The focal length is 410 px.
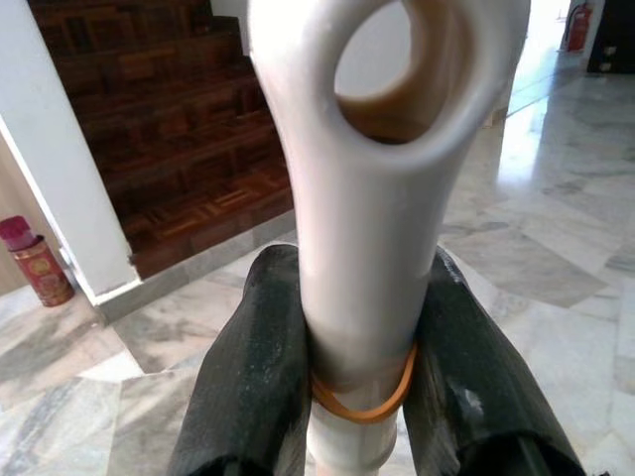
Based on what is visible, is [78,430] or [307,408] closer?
[307,408]

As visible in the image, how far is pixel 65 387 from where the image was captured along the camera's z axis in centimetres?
104.5

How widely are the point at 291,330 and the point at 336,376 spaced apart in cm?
1.3

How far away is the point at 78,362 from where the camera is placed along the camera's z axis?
3.653 feet

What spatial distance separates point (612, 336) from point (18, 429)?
1474mm

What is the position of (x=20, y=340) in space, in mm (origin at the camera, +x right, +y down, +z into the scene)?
(-906, 317, 1209)

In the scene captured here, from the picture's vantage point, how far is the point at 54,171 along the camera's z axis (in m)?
0.972

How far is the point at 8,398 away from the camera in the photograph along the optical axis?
1035mm

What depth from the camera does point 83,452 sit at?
89.3 centimetres

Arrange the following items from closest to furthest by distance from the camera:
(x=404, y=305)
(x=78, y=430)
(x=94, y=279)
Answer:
1. (x=404, y=305)
2. (x=78, y=430)
3. (x=94, y=279)

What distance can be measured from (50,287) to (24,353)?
0.222 meters

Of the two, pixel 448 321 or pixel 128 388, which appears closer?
pixel 448 321

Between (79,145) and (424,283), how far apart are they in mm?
1122

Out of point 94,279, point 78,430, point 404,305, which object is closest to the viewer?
point 404,305

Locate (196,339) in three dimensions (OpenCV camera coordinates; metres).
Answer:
(-0.354, 0.297, 1.147)

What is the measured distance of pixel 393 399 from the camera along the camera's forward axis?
0.230ft

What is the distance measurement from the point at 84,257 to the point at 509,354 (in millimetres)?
1258

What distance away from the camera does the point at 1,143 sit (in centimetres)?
124.4

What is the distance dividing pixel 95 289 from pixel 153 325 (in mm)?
197

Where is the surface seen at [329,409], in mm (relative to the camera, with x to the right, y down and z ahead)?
(2, 31, 71)

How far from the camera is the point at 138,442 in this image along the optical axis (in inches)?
35.49

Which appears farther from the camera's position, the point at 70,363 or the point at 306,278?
the point at 70,363

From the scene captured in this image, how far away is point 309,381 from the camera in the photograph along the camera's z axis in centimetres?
6.3
